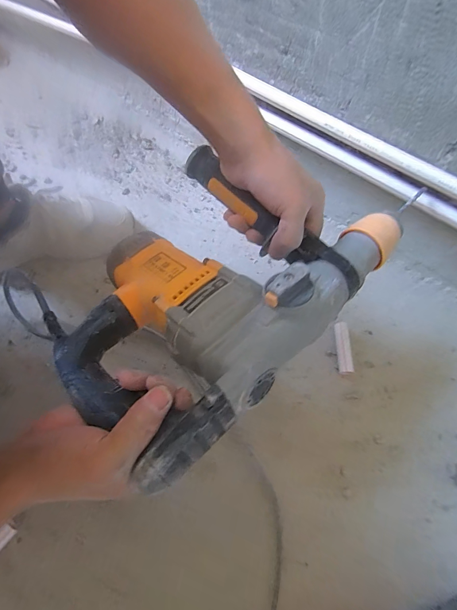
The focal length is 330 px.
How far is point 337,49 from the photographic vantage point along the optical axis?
1.337ft

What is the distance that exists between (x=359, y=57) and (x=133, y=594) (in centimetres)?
65.7

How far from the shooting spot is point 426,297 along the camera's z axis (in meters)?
0.547

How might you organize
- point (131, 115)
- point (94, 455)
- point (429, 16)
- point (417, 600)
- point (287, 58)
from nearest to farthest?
point (94, 455) < point (429, 16) < point (417, 600) < point (287, 58) < point (131, 115)

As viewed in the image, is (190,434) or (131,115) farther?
(131,115)

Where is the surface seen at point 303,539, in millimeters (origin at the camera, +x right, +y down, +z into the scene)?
(89, 278, 400)

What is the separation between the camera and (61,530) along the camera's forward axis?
382 mm

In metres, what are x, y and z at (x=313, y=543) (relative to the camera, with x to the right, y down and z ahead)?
(0.099, 0.281, 0.399)

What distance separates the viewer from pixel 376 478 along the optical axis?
1.437 ft

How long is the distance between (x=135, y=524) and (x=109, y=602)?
72 mm

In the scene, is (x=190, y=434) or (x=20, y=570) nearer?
(x=190, y=434)

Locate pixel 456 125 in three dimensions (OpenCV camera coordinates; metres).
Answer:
(0.254, -0.200, 0.381)

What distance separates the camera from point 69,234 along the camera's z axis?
0.555m

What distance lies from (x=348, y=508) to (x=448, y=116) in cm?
47.3

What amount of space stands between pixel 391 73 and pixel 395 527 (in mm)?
534

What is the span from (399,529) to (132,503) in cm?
32.5

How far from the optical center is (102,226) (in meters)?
0.558

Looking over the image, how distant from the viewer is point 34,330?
1.640 ft

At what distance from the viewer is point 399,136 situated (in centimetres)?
42.6

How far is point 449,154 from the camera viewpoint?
40.5cm

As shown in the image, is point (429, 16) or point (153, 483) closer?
point (153, 483)

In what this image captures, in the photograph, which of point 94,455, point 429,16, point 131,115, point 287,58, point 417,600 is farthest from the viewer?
point 131,115

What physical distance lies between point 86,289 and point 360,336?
0.452m
